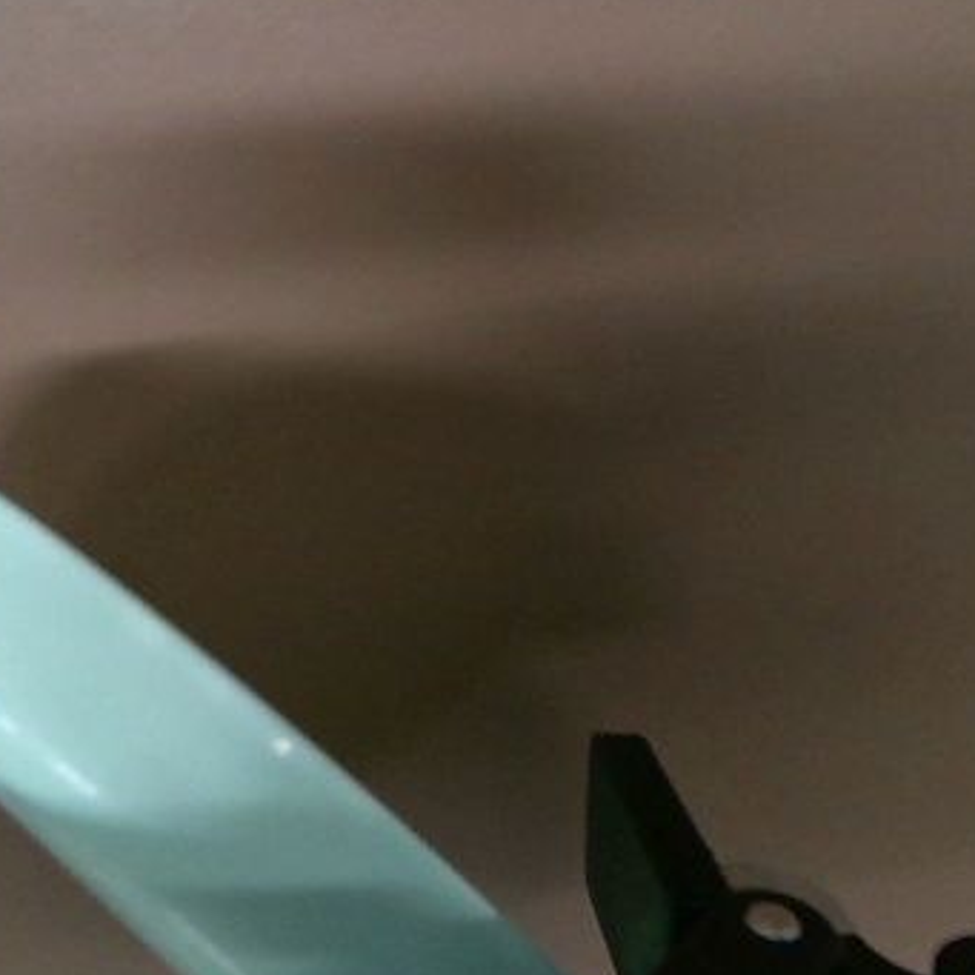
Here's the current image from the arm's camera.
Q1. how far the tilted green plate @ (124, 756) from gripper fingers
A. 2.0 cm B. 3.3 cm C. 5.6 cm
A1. C.

